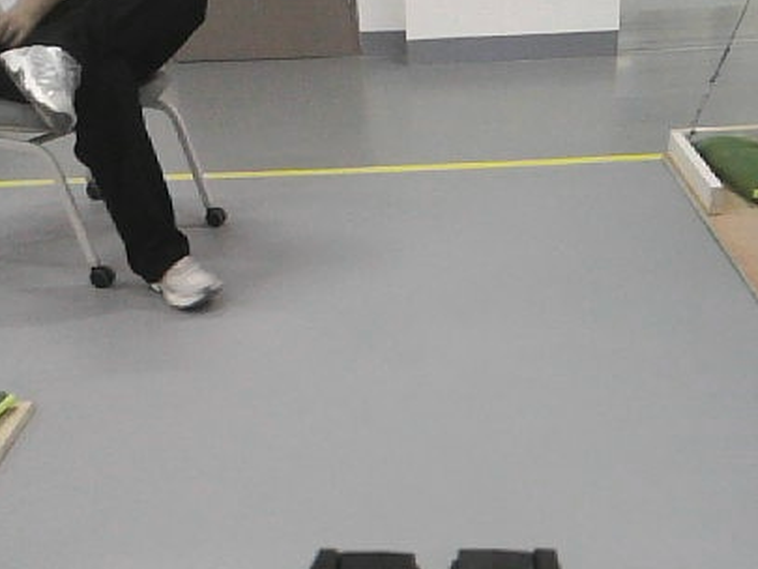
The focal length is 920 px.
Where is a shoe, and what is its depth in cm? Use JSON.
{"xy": [43, 72], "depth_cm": 201.9}
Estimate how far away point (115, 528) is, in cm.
155.1
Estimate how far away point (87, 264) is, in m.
2.52
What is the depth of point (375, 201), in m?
2.84
